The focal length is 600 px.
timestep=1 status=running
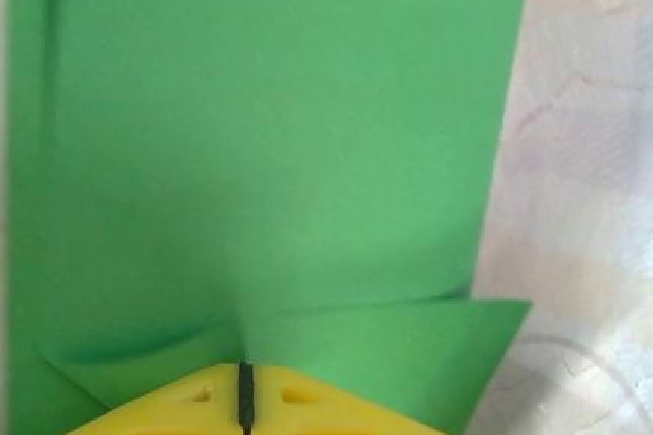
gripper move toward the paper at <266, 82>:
right by 0.3 cm, then up by 4.6 cm, then forward by 1.5 cm
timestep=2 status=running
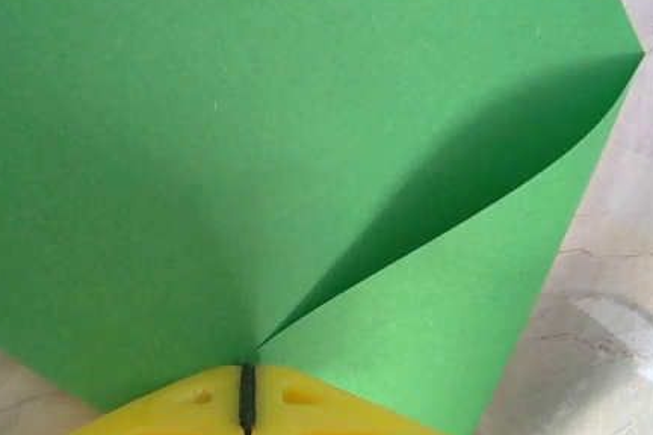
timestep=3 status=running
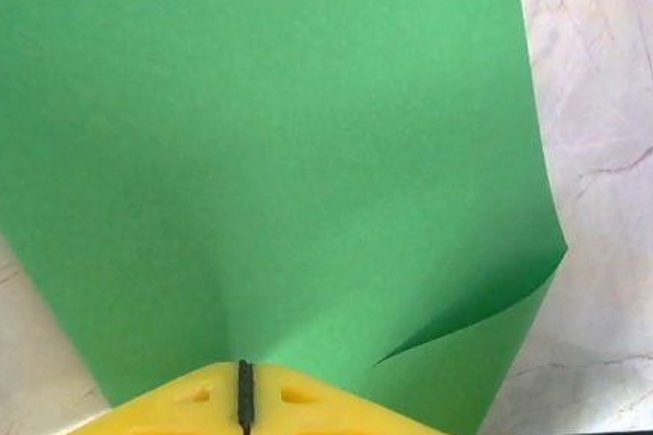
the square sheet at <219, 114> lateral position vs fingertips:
left by 0.4 cm
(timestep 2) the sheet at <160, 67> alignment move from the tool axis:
left by 1.0 cm, then up by 5.4 cm
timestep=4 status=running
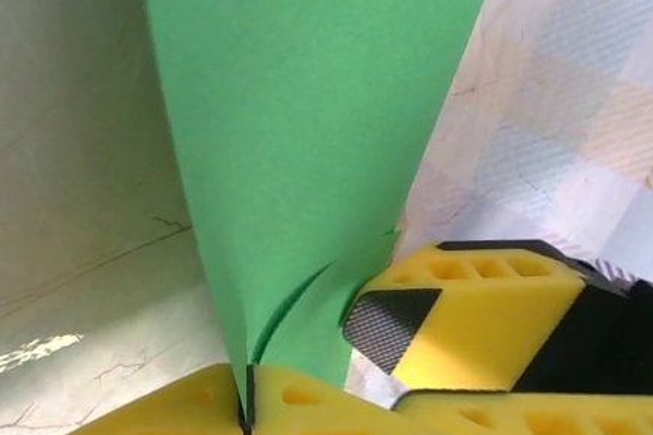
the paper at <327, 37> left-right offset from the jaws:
right by 1.3 cm
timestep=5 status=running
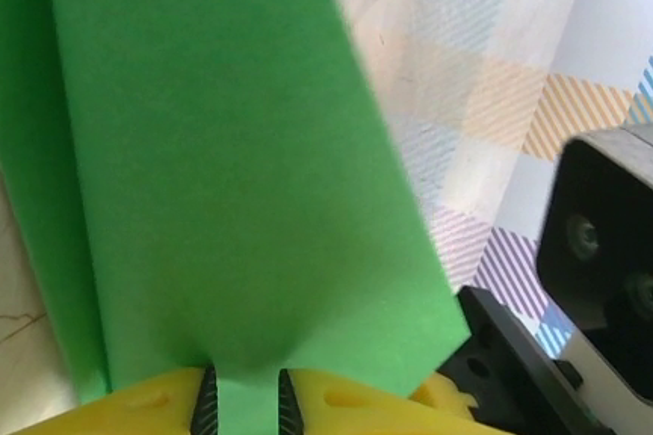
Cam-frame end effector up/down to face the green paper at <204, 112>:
up
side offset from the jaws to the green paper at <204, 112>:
left by 0.5 cm
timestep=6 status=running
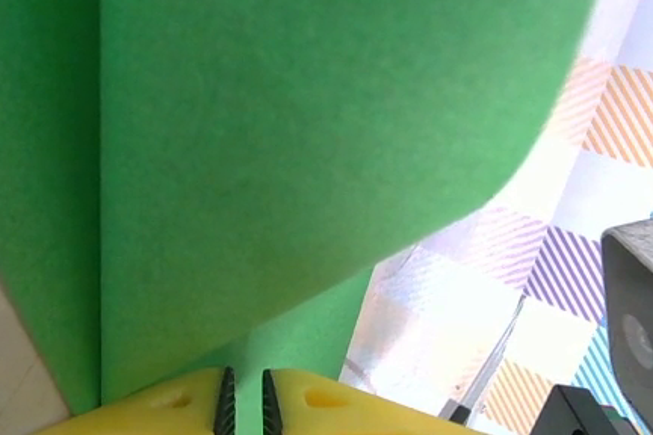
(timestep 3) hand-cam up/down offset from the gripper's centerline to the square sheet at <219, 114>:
up by 4.1 cm
